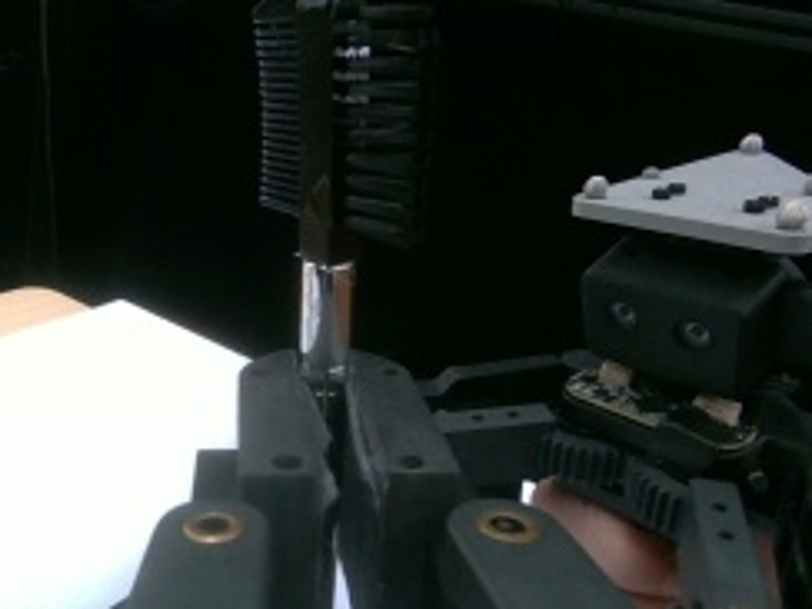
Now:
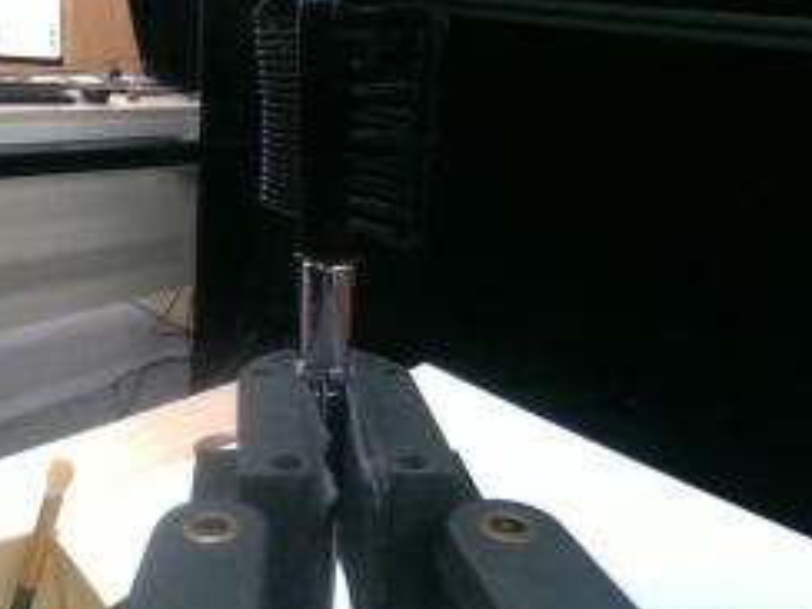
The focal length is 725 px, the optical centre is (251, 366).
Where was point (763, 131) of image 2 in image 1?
[483, 84]
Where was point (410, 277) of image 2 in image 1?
[171, 233]
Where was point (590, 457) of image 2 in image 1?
hidden
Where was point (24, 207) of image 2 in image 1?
out of view
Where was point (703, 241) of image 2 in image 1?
[436, 192]
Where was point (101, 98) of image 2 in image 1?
out of view
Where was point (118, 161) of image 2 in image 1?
out of view
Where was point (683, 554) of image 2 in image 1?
hidden
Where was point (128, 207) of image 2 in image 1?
out of view
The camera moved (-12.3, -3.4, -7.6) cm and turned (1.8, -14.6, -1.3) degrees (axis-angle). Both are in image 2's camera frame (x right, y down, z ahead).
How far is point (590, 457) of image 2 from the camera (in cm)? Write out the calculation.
Match in image 1: hidden, so can't triangulate
Estimated depth ≈ 58.5 cm
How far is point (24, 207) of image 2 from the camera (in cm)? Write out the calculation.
Match in image 1: out of view, so can't triangulate
Estimated depth ≈ 159.5 cm
